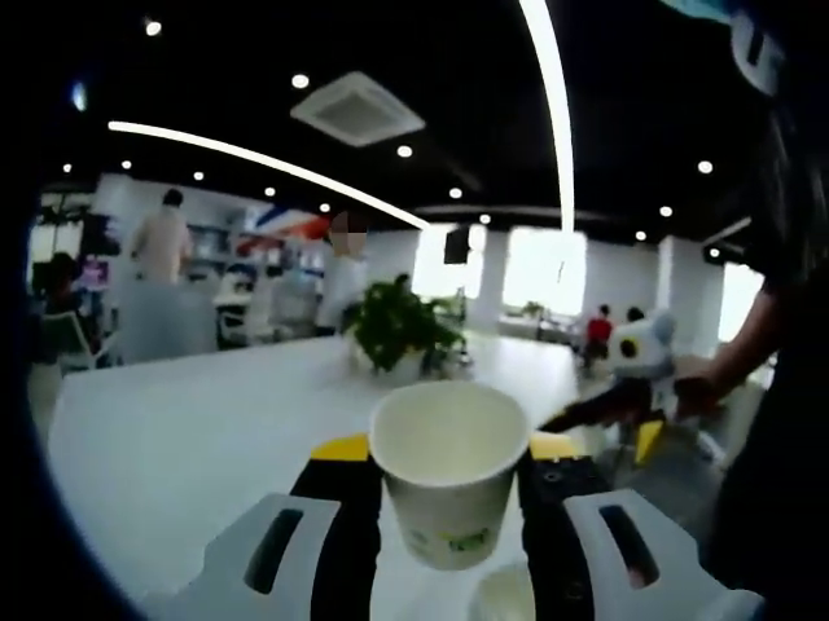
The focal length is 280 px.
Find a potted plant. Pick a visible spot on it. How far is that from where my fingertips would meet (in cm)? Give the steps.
Where the fingertips would meet: pixel (437, 424), depth ≈ 12.4 cm
Potted plant: pixel (398, 330), depth ≈ 76.0 cm
Forward = object depth − fingertip depth = 76.0 − 12.4 = 63.6 cm
Right of the fingertips ≈ -12.1 cm
Down from the fingertips ≈ -1.7 cm
Total distance = √(forward² + right² + down²) = √(63.6² + (-12.1)² + (-1.7)²) = 64.8 cm
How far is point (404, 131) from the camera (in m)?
2.080
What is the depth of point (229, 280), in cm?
375.6
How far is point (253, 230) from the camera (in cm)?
408.0
